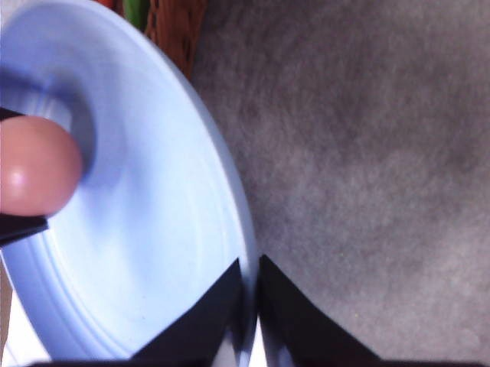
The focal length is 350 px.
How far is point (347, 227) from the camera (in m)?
0.207
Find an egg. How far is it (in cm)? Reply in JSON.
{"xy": [34, 164], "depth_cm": 15.7}
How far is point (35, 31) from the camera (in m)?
0.149
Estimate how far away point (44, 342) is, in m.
0.195
